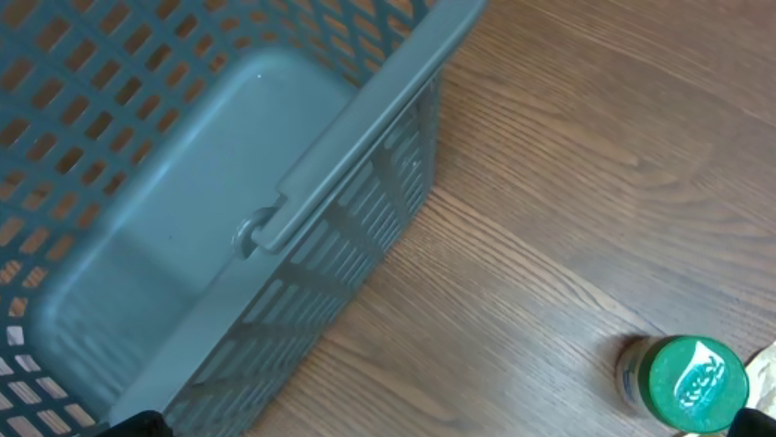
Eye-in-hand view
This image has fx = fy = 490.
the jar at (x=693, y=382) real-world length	9.1 centimeters
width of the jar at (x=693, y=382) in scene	6.3 centimeters
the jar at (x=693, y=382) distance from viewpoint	32.0 centimeters
